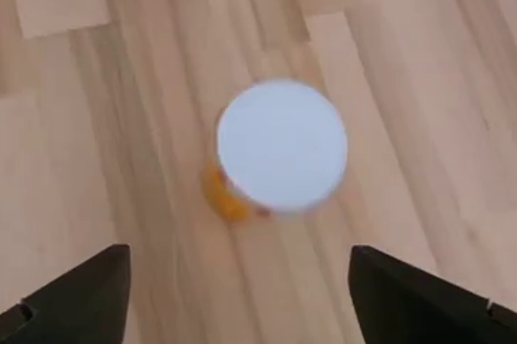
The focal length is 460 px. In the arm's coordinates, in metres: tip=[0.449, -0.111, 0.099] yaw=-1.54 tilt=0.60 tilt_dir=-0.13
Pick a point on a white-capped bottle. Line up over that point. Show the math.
White-capped bottle: pixel (279, 150)
Where the gripper would land: (202, 277)
Gap right in the image: about 0.018 m
Gap up in the image: about 0.039 m
Image right, in the arm's axes = (cos(yaw), sin(yaw)) = (cos(-1.54), sin(-1.54)) = (0.031, -1.000)
Image up, in the arm's axes = (-sin(yaw), cos(yaw)) = (1.000, 0.031)
Move = gap right * image right + gap up * image up = 0.018 * (0.031, -1.000) + 0.039 * (1.000, 0.031) = (0.040, -0.017) m
New position = tip + move = (0.449, -0.111) + (0.040, -0.017) = (0.489, -0.128) m
Length of the move = sqrt(0.040^2 + (-0.017)^2) = 0.043 m
Lined up already (within 0.02 m)? 0.043 >= 0.02, so no
